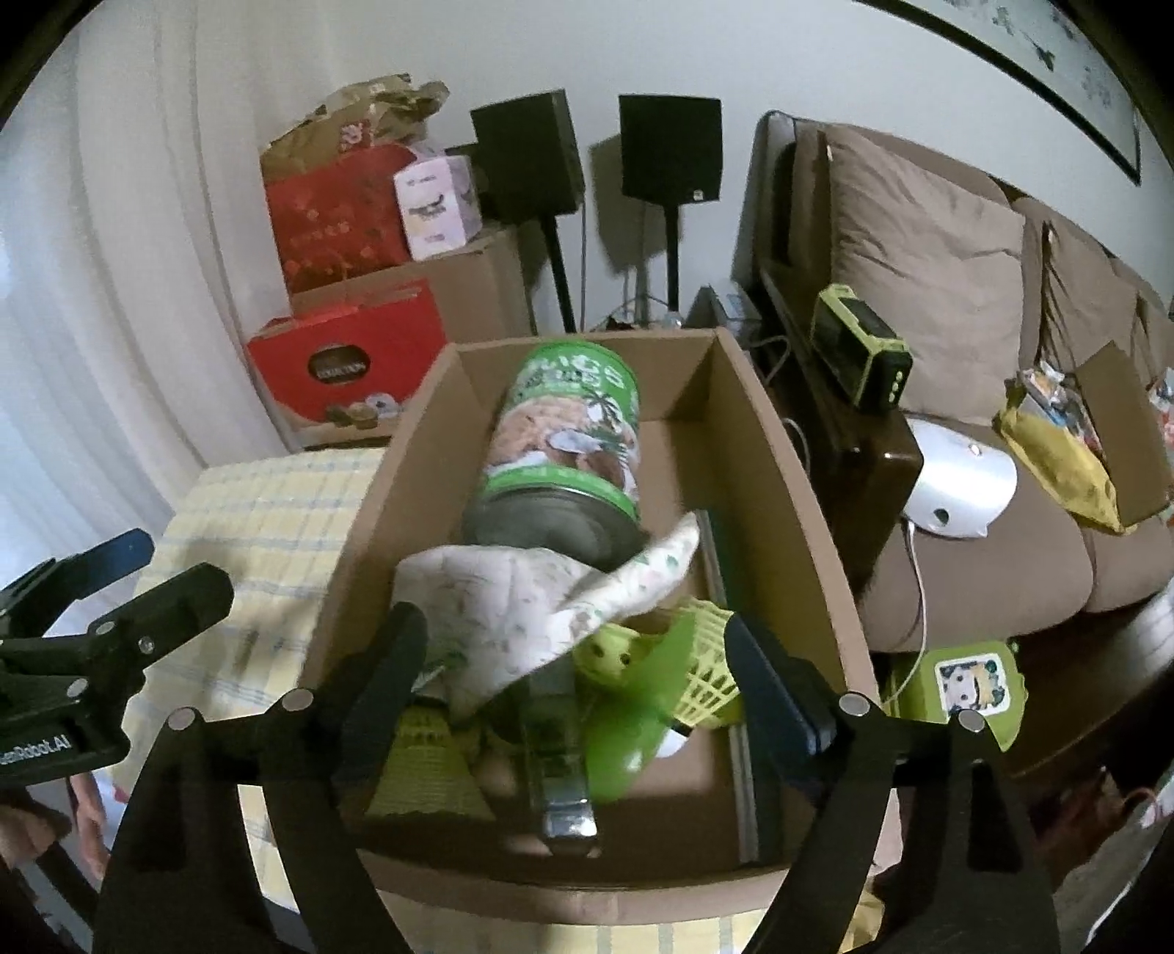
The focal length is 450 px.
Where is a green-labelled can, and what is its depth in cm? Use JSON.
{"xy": [564, 448], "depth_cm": 22.1}
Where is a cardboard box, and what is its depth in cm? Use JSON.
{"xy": [715, 445], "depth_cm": 33.6}
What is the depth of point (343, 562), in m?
0.192
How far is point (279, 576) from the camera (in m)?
0.301
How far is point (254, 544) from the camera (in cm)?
32.7
